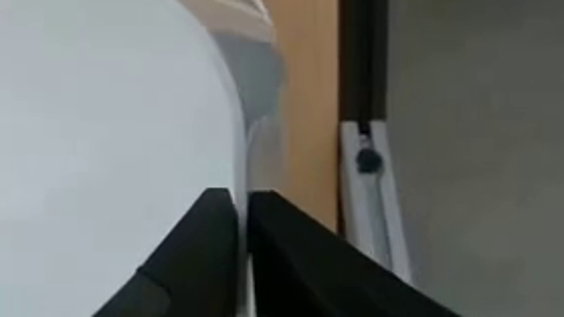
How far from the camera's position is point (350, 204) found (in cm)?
29.6

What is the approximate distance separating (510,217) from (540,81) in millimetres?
233

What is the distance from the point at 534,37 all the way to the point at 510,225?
1.043 ft

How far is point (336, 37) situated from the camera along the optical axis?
0.28 metres

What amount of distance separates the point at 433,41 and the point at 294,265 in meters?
1.07

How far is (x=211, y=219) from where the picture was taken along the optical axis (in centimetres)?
9.1

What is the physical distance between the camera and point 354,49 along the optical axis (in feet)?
0.94

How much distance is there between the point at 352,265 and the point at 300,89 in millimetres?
213

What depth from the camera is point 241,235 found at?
0.310 feet

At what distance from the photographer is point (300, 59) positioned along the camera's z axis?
0.28 meters

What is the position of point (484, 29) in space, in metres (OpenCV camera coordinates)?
(0.319, -0.210, 1.099)

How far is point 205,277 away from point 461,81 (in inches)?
43.16

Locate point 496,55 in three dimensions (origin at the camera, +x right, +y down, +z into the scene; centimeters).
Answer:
(34.0, -16.9, 111.1)

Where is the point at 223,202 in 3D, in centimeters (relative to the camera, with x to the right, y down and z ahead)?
(-0.9, 0.6, 9.7)

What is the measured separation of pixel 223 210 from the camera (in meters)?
0.09

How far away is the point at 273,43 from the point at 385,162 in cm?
7.4

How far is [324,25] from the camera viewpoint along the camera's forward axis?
0.28 metres

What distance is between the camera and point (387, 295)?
7.1cm
